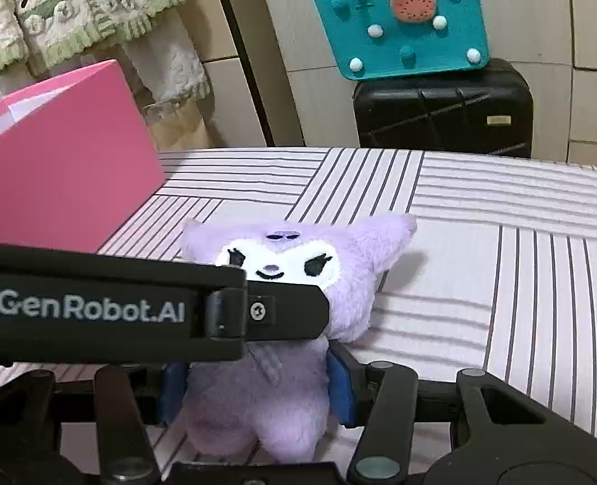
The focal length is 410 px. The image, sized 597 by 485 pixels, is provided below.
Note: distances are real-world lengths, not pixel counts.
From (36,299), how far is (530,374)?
0.17 meters

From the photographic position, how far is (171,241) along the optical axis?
0.26m

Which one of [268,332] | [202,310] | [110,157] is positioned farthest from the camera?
[110,157]

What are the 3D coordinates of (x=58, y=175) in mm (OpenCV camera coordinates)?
(-152, -44, 233)

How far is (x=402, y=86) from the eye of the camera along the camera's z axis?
2.375 feet

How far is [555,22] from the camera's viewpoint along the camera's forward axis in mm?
682

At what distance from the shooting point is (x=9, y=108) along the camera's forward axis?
1.155ft

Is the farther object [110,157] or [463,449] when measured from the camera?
[110,157]

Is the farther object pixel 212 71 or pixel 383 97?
pixel 212 71

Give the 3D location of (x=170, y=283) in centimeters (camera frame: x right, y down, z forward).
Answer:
(-2.4, 0.8, 7.5)

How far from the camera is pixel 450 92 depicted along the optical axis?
68.4 cm

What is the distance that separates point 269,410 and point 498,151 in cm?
74.2

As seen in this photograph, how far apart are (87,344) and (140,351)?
1.0cm

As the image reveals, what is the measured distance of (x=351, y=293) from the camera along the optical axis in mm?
148

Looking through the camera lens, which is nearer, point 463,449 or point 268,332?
point 463,449

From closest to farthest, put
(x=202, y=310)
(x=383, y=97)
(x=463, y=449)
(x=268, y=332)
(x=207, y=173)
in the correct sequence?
(x=463, y=449)
(x=202, y=310)
(x=268, y=332)
(x=207, y=173)
(x=383, y=97)

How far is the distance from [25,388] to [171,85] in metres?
1.20

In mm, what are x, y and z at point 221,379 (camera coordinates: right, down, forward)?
(-24, 44, 128)

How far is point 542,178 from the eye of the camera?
0.773ft

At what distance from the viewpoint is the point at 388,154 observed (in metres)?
0.29

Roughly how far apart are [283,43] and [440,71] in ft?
1.32

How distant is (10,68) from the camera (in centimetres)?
69.7

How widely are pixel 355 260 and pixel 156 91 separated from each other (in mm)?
1156
